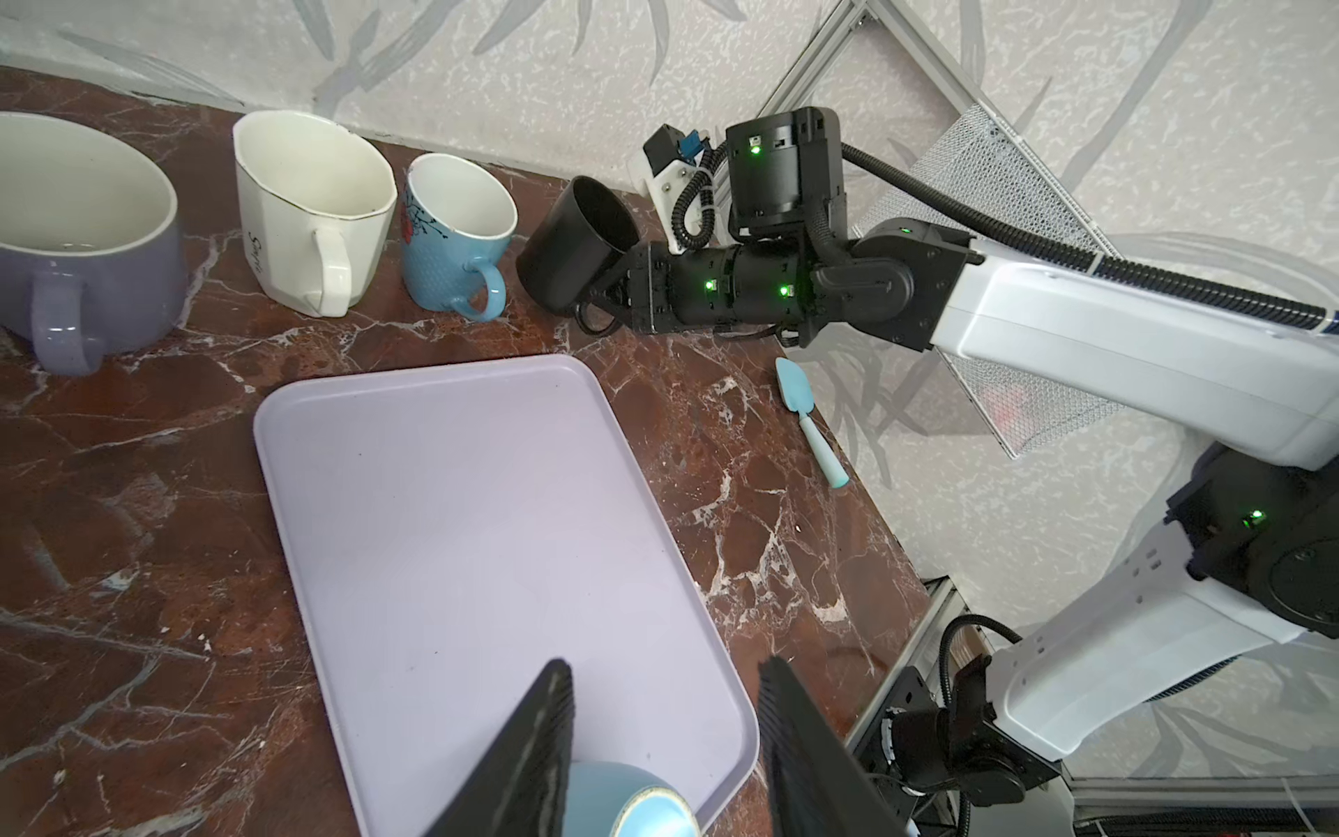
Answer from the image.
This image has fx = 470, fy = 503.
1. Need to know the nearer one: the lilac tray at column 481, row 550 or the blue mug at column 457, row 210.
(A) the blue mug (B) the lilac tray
(B)
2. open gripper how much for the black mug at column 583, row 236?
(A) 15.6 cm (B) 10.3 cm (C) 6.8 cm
(C)
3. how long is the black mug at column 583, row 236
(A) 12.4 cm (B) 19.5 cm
(A)
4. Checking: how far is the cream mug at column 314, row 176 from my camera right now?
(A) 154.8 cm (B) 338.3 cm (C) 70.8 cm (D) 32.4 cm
(D)
